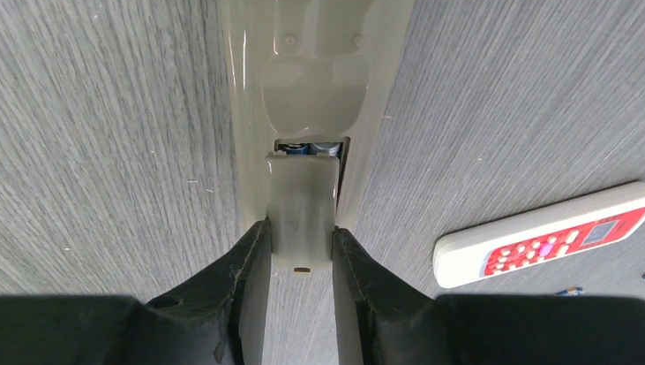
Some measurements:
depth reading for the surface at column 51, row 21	9.7 cm
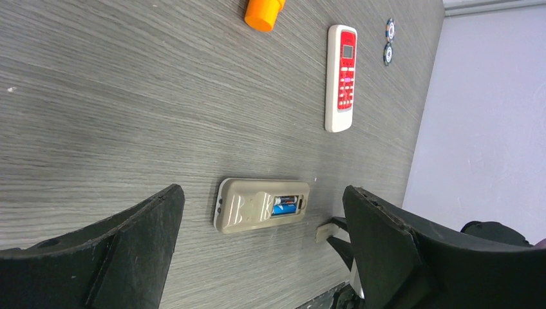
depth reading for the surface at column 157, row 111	19.5 cm
